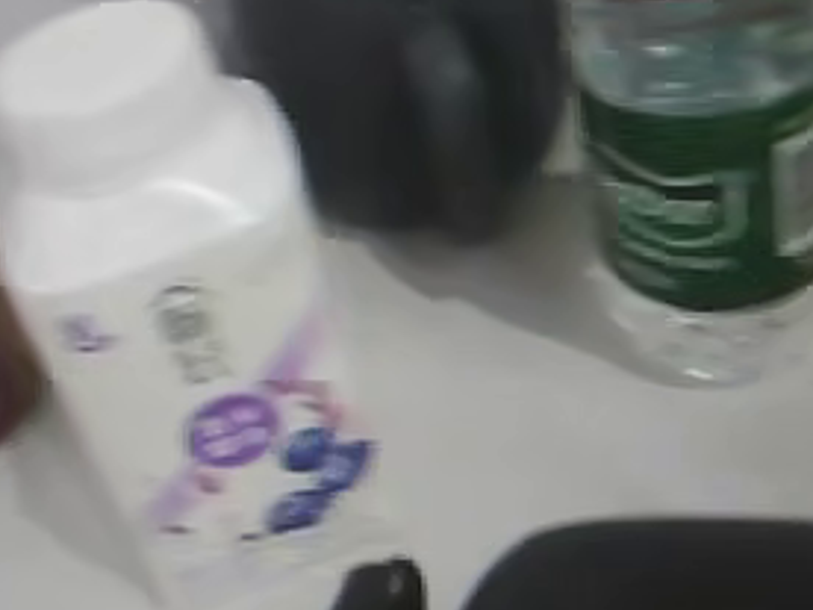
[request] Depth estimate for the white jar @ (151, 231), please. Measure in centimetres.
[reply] 26.0 centimetres.
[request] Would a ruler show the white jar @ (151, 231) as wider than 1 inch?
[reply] Yes.
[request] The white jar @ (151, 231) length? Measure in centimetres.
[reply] 12.5 centimetres.
